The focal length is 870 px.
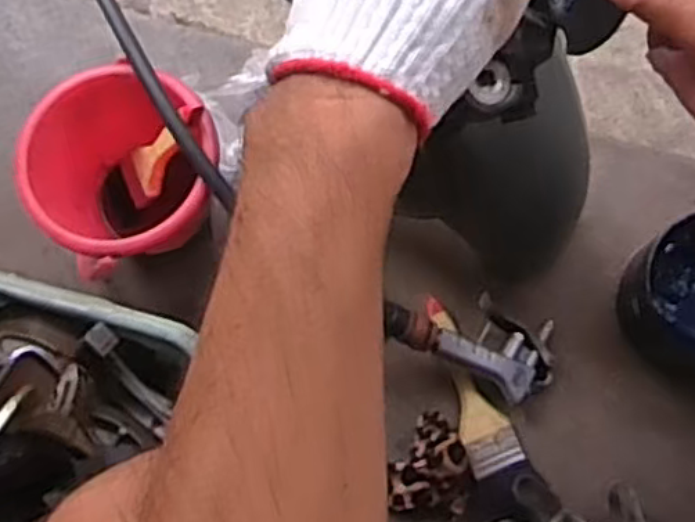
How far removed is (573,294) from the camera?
2.478ft

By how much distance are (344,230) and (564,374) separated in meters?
0.547

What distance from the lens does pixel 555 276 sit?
0.755m

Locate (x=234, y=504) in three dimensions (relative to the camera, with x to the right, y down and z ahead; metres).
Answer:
(-0.030, 0.064, 0.241)

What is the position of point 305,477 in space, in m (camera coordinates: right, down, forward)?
(-0.011, 0.058, 0.244)

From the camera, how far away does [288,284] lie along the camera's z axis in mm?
245

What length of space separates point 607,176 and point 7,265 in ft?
1.779

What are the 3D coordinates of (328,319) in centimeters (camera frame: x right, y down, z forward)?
(-0.5, 1.6, 24.5)

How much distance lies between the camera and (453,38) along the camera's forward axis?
25.4 cm

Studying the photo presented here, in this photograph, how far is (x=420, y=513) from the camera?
734 mm

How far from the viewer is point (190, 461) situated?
0.814 feet

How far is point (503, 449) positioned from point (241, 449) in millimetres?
520

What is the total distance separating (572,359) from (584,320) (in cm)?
3.5

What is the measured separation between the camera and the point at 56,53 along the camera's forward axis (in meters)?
0.834

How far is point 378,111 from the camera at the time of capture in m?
0.250

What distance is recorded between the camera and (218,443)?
0.246 metres
